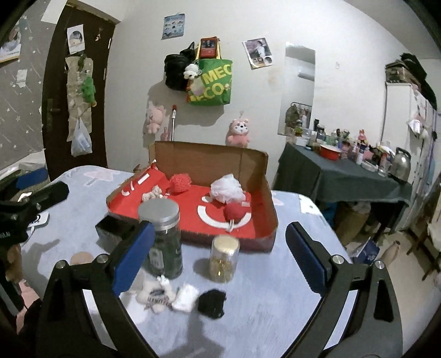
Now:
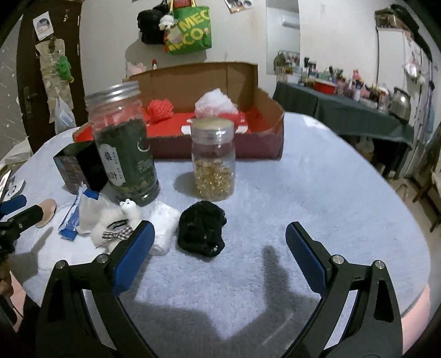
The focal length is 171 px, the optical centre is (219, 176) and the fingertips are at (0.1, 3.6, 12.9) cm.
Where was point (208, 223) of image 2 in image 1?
[216, 303]
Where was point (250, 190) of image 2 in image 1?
[244, 278]
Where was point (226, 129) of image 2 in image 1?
[235, 250]
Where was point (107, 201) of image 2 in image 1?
[147, 273]
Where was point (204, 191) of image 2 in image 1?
[214, 277]
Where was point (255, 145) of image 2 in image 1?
[253, 245]
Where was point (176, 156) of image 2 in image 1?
[194, 241]
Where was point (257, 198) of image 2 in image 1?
[247, 284]
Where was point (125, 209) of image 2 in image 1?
[163, 284]
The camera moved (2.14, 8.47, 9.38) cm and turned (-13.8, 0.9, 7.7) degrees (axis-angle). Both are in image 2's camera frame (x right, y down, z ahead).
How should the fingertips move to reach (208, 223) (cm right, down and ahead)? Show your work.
Same point in image 1: (216, 303)
Lens distortion: too large to triangulate
Depth by eye: about 12.2 cm
Right of the camera = (x - centre x) * depth / focal length = (208 - 219) * 12.2 / 171 = -0.8 cm
Down from the camera = (y - centre y) * depth / focal length = (223 - 176) * 12.2 / 171 = 3.4 cm
From the fingertips = (right, down, depth) - fingertips = (-0.8, 3.4, 12.2) - (0.1, 3.6, 12.9) = (-0.9, -0.2, -0.7) cm
Would closing now pinch that exact spot? yes
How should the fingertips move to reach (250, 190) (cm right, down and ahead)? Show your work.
Same point in image 1: (244, 278)
Lens distortion: too large to triangulate
Depth by eye: about 18.6 cm
Right of the camera = (x - centre x) * depth / focal length = (250 - 219) * 18.6 / 171 = 3.4 cm
Down from the camera = (y - centre y) * depth / focal length = (190 - 176) * 18.6 / 171 = 1.5 cm
From the fingertips = (right, down, depth) - fingertips = (3.4, 1.5, 18.6) - (0.1, 3.6, 12.9) = (3.3, -2.1, 5.7) cm
Would closing now pinch that exact spot? no
